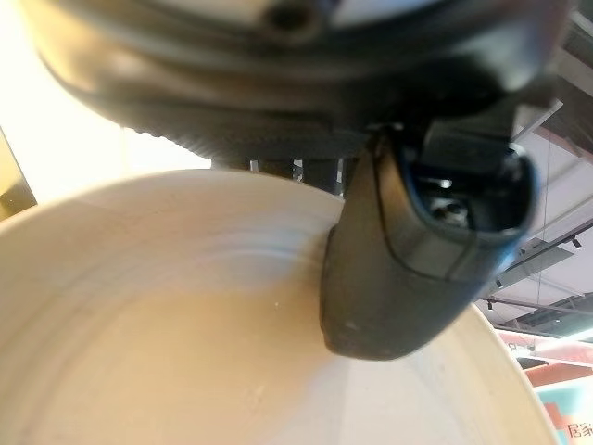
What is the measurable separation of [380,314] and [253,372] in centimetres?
5.7

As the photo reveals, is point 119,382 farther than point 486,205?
Yes

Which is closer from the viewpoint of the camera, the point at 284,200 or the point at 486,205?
the point at 486,205

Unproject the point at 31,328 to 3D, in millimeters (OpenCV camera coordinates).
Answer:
(-86, 29, 87)

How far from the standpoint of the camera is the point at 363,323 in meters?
0.08

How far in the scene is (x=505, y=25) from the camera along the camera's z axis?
0.05 meters

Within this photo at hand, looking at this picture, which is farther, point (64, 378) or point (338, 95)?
point (64, 378)

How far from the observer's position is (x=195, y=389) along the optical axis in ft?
0.32

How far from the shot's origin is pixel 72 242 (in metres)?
0.09

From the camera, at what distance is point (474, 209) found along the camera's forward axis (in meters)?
0.06

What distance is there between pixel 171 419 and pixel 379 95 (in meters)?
0.11

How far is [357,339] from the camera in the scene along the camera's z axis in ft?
0.28

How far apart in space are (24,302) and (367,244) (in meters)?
0.10

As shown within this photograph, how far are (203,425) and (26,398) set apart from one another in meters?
0.05

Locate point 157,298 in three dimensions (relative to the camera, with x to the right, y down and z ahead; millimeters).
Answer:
(-56, 23, 104)

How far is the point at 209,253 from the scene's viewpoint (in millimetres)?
106

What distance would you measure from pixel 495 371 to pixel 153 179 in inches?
5.86

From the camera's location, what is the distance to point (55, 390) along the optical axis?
0.287ft

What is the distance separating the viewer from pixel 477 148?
61 millimetres

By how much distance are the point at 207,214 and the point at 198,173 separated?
16 mm

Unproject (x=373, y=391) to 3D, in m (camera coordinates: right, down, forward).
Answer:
(0.025, 0.060, 0.109)
